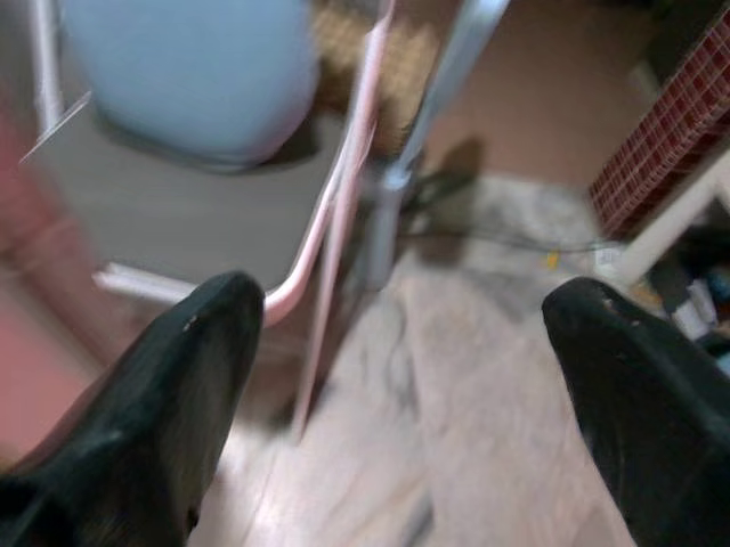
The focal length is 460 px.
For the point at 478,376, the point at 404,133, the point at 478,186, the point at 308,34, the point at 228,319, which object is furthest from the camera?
the point at 478,186

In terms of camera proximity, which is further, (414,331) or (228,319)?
(414,331)

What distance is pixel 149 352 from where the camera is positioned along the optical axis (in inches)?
2.62

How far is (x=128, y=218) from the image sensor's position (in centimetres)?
51.9

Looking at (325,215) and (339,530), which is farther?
(339,530)

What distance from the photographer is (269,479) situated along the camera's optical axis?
2.501 feet

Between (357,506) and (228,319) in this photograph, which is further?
(357,506)

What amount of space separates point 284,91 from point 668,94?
0.863 meters

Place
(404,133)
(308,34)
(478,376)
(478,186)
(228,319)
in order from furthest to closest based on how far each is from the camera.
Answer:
(478,186)
(478,376)
(404,133)
(308,34)
(228,319)

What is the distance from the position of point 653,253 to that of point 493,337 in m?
0.398

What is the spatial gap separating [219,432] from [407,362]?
839 millimetres

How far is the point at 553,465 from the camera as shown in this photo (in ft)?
2.758

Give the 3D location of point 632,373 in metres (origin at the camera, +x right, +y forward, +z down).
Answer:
(0.042, 0.071, 0.016)

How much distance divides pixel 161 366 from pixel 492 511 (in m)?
0.859

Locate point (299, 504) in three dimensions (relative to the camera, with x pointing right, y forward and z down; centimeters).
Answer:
(-10.4, 74.9, 38.0)

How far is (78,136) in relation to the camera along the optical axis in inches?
22.91

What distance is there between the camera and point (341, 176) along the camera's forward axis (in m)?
0.587

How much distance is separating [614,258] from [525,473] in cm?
57.5

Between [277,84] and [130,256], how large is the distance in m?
0.246

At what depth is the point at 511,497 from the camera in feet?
2.627

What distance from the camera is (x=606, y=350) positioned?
0.078 m

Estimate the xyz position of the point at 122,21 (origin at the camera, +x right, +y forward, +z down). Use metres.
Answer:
(-0.260, 0.497, -0.270)

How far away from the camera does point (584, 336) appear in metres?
0.086
